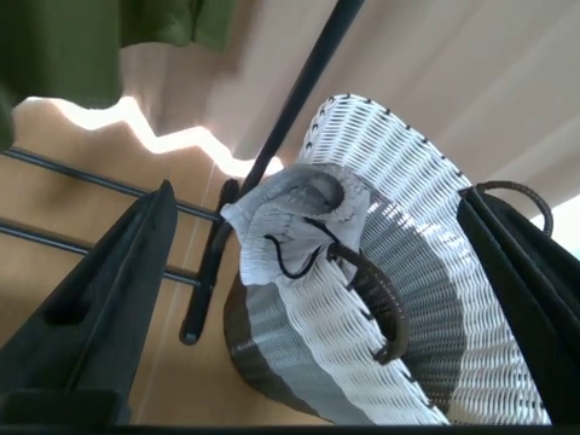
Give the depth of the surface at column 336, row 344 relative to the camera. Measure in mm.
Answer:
462 mm
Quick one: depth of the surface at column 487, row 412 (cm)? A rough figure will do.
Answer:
52 cm
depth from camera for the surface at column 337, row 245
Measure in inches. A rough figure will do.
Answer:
15 in
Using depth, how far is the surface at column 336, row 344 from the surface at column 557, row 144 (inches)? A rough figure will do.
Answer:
27 in
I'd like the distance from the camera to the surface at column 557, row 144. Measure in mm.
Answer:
820 mm
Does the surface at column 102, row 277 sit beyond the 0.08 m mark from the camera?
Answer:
yes
